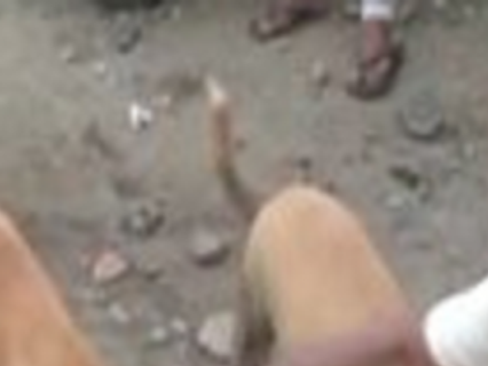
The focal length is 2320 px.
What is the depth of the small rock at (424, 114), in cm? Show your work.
Endpoints: (424, 87), (424, 140)
Real span ~ 13.6 cm
Apparent span = 140 - 87 = 53 px
Depth = focal length * real span / apparent span = 2320 * 13.6 / 53 = 595.3 cm
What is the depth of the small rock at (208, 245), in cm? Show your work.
Endpoints: (187, 245), (230, 245)
Real span ~ 10.4 cm
Apparent span = 230 - 187 = 43 px
Depth = focal length * real span / apparent span = 2320 * 10.4 / 43 = 561.1 cm
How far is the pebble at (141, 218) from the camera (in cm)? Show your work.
Endpoints: (119, 218), (165, 218)
Real span ~ 11.3 cm
Apparent span = 165 - 119 = 46 px
Depth = focal length * real span / apparent span = 2320 * 11.3 / 46 = 569.9 cm
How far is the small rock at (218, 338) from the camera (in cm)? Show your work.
Endpoints: (223, 310), (223, 361)
Real span ~ 11.8 cm
Apparent span = 361 - 310 = 51 px
Depth = focal length * real span / apparent span = 2320 * 11.8 / 51 = 536.8 cm
